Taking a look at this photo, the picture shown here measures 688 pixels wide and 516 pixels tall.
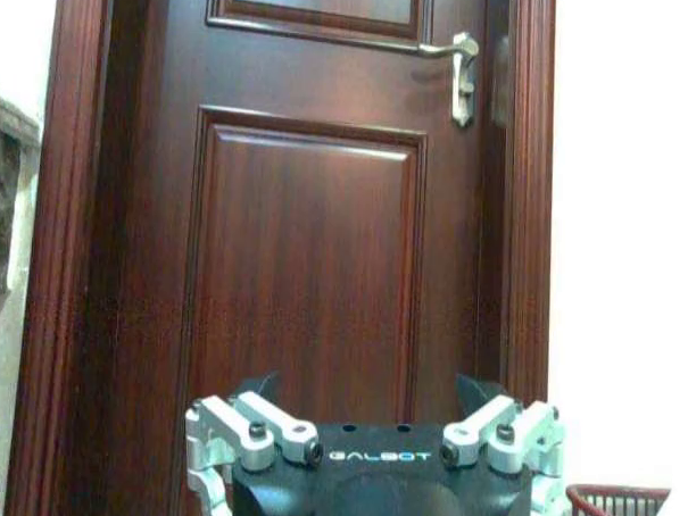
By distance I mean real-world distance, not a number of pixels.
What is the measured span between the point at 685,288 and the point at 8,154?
108.6cm

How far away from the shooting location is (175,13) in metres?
0.715

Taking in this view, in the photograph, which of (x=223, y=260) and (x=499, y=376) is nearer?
(x=499, y=376)

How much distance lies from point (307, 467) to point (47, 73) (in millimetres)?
697

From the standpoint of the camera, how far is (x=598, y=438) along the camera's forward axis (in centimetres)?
60.7

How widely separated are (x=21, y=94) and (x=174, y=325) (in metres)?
0.351

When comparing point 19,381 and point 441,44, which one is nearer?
point 19,381

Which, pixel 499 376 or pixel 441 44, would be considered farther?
pixel 441 44

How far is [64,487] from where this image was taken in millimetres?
574

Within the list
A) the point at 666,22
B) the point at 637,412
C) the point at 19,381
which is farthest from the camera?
the point at 666,22

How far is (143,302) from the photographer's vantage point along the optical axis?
0.683 m

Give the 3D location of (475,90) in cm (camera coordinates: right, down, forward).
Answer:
(26.7, -25.3, 73.5)

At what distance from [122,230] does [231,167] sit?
209 millimetres

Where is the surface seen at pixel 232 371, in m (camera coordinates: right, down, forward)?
(-0.203, 0.156, 0.690)

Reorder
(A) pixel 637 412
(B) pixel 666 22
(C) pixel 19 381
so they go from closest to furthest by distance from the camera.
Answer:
(C) pixel 19 381
(A) pixel 637 412
(B) pixel 666 22

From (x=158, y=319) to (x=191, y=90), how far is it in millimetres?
329

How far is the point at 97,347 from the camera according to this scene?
0.624 metres

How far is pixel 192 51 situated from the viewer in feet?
2.343

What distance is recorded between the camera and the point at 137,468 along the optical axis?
0.669 m

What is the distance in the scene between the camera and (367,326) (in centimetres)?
71.0

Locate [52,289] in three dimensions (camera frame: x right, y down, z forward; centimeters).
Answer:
(-43.9, 3.5, 56.8)

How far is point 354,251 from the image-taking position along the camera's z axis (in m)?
0.716

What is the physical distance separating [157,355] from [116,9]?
0.448 meters
